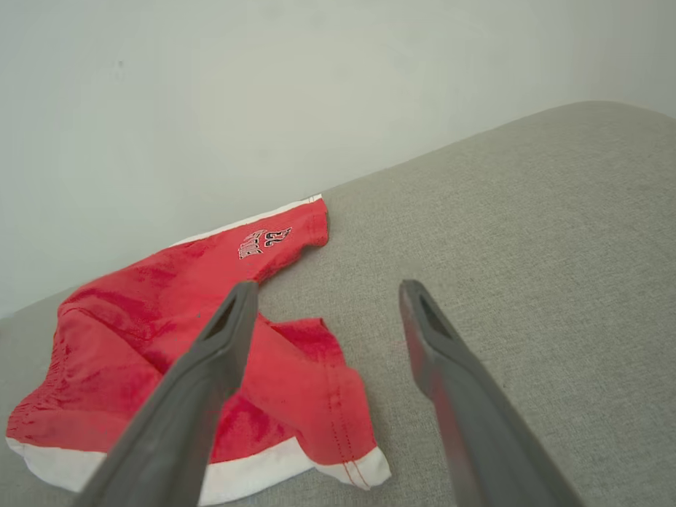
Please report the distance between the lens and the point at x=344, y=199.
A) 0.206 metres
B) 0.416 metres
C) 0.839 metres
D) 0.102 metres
B)
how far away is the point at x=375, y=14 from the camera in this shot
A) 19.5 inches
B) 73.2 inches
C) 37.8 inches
A)
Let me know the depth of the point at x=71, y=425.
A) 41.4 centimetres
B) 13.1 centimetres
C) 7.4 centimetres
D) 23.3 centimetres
D)
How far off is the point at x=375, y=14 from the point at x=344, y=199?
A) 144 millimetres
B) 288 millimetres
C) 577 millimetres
B)
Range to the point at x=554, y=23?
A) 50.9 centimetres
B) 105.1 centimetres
A)
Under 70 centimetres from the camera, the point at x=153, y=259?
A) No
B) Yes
B)
